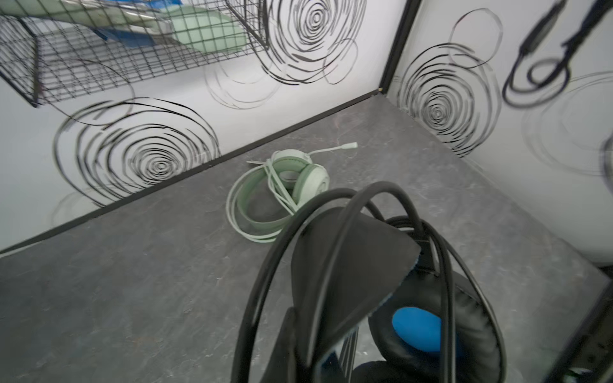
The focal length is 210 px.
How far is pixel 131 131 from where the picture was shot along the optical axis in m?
0.46

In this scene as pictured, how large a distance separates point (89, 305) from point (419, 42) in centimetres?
100.2

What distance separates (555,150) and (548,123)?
60 millimetres

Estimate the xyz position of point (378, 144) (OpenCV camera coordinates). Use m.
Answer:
(0.219, -0.138, 0.628)

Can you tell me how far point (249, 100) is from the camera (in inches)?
21.84

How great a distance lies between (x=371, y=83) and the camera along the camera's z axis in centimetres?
75.6

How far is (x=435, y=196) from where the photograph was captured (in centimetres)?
54.2

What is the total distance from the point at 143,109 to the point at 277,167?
29.9cm

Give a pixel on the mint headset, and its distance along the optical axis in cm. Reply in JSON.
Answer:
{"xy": [282, 185], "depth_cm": 44.7}

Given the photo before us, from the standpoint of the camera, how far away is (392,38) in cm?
66.7

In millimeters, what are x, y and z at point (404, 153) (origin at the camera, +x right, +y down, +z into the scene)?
(287, -113, 616)

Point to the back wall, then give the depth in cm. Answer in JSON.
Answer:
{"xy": [232, 109], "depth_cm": 54.9}

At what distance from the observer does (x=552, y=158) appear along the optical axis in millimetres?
495

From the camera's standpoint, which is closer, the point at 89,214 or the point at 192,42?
the point at 192,42

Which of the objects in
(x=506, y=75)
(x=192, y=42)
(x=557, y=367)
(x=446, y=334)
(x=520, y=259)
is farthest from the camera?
(x=506, y=75)

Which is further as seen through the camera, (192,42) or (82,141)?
(82,141)

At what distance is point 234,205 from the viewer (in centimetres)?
50.8

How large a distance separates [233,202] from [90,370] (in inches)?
13.64

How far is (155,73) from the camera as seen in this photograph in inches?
16.24
